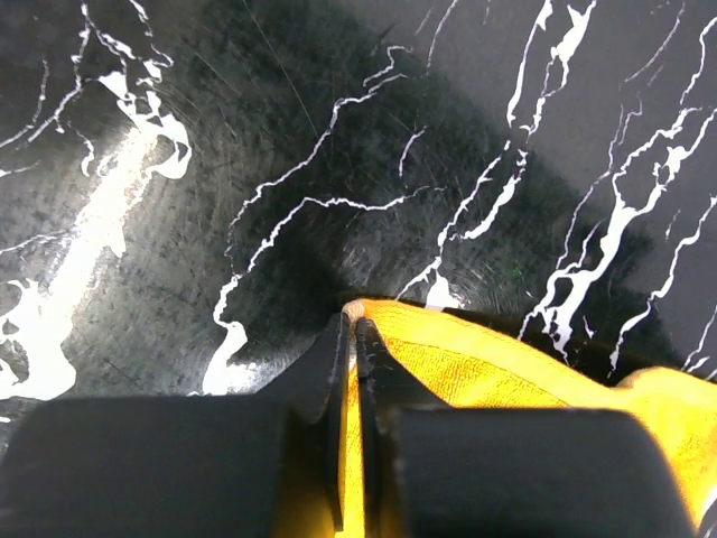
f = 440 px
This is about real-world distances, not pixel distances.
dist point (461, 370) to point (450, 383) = 6 millimeters
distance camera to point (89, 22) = 111 millimeters
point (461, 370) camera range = 164 millimeters
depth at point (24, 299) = 128 millimeters
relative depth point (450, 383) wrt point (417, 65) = 31 millimeters
